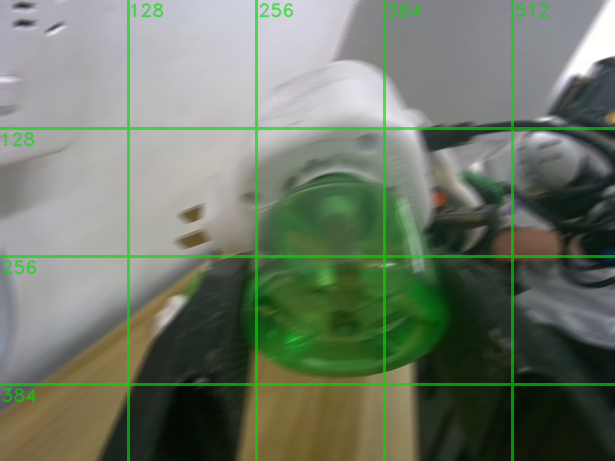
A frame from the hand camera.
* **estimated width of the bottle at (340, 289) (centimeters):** 3.9
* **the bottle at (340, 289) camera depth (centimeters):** 7.5
